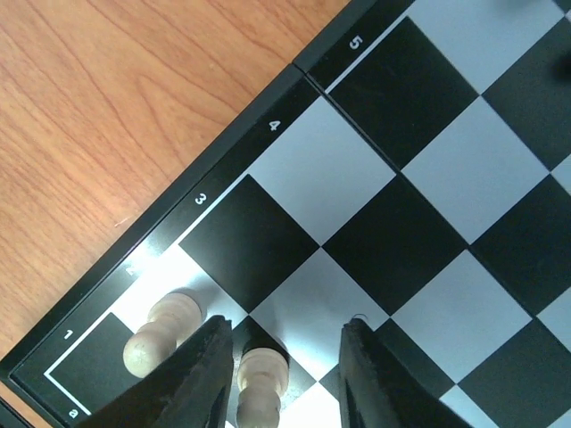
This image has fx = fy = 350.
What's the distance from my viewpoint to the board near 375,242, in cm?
Roughly 11 cm.
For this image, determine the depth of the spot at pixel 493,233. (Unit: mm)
About 106 mm from the camera.
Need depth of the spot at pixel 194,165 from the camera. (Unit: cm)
Depth: 11 cm.
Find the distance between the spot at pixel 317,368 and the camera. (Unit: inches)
I'd estimate 4 in.
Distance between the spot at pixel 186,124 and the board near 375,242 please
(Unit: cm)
My estimate is 7 cm.
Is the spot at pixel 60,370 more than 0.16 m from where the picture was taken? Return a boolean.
false
